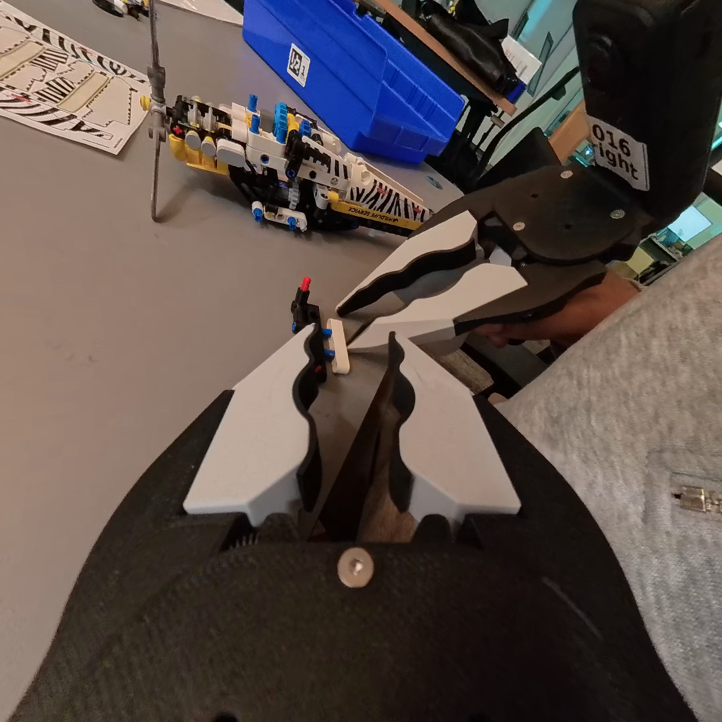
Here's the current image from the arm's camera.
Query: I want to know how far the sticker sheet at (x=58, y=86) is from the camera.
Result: approx. 7.9 inches
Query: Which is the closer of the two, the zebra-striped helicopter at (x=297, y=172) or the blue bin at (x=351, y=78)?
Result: the zebra-striped helicopter
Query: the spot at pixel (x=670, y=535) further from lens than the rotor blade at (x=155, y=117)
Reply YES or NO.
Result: NO
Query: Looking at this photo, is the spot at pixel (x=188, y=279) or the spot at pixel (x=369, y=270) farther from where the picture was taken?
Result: the spot at pixel (x=369, y=270)
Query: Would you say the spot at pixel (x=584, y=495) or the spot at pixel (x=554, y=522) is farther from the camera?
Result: the spot at pixel (x=584, y=495)
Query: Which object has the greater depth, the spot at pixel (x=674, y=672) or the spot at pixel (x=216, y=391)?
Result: the spot at pixel (x=216, y=391)
